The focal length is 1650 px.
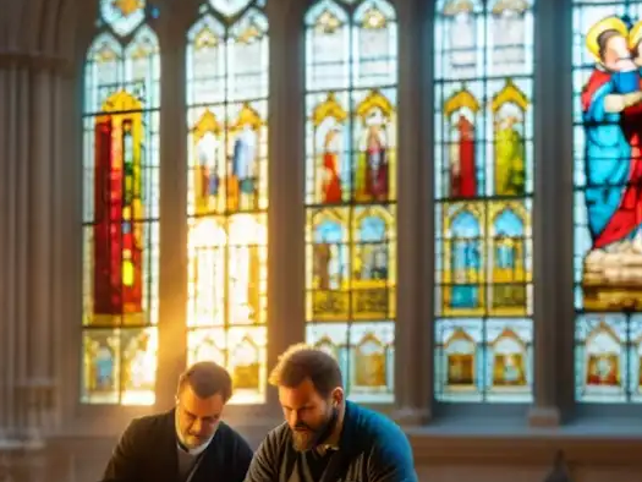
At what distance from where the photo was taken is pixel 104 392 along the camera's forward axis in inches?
497

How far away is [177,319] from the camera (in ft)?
40.5

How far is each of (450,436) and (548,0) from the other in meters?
3.08

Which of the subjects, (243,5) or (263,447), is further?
(243,5)

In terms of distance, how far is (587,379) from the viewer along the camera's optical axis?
11.3 m

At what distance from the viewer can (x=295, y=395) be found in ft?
14.7

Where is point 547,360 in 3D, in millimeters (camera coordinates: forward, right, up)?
(11211, 1523, -805)

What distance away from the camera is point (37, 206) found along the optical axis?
40.9 ft

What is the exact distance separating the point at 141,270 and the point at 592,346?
350cm

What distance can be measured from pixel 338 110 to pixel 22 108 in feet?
7.94

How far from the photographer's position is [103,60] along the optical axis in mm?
12895

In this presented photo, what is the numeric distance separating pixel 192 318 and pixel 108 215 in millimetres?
1119

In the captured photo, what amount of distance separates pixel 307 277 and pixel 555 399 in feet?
6.71

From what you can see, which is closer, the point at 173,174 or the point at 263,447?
the point at 263,447

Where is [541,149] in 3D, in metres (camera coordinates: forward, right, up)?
(11.40, 1.50, 0.62)

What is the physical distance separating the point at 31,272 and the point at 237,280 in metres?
1.60

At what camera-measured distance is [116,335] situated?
12.6 m

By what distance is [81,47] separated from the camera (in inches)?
508

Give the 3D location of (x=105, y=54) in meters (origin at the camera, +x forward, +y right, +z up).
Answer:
(12.90, -1.68, 1.46)

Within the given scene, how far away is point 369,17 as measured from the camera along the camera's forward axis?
477 inches

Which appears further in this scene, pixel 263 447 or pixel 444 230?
pixel 444 230
